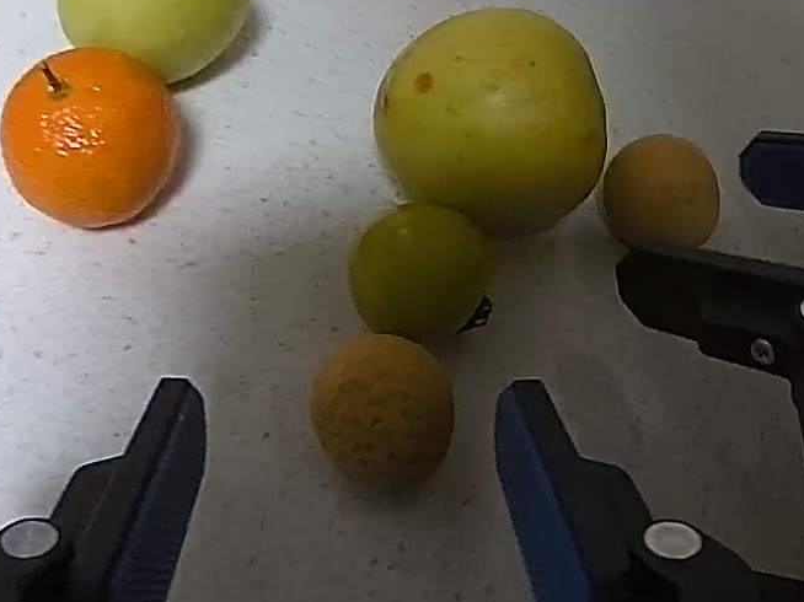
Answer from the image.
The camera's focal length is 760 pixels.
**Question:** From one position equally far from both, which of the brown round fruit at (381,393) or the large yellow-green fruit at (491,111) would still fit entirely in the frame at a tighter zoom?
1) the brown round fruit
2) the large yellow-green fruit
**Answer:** 1) the brown round fruit

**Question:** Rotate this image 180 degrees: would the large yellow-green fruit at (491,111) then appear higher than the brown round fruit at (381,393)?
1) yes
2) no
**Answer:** 2) no

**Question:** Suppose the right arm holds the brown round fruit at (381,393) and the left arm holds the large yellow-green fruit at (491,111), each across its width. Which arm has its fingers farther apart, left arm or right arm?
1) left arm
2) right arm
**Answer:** 1) left arm

